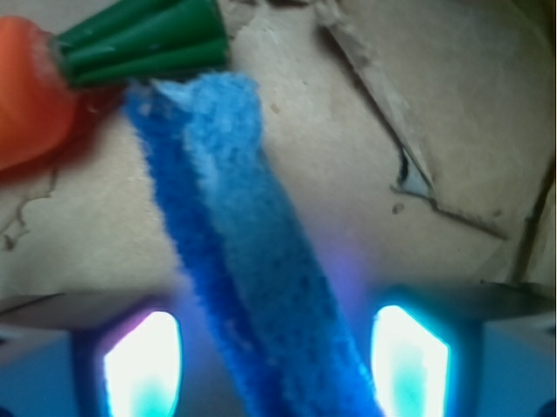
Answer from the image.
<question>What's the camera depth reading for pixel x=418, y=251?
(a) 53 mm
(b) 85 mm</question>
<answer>(b)</answer>
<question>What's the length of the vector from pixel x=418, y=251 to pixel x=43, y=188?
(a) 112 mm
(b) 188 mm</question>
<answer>(a)</answer>
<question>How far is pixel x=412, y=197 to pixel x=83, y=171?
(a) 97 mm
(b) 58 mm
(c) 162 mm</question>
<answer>(a)</answer>
